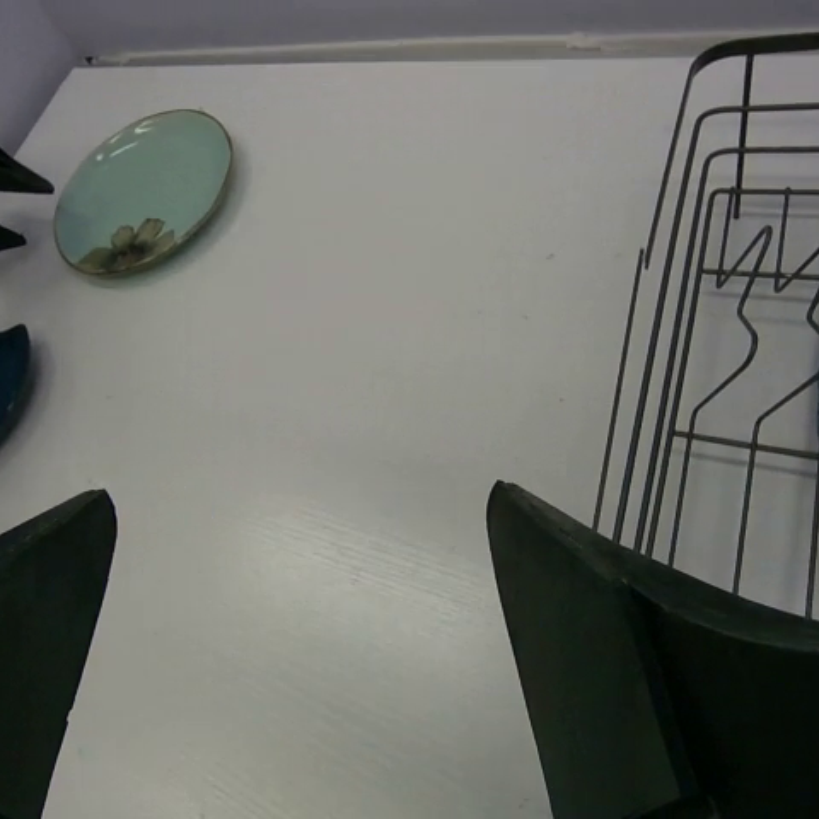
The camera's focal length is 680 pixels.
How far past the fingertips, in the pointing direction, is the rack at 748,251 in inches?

10.3 inches.

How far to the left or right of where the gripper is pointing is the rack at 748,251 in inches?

10.6 inches right.

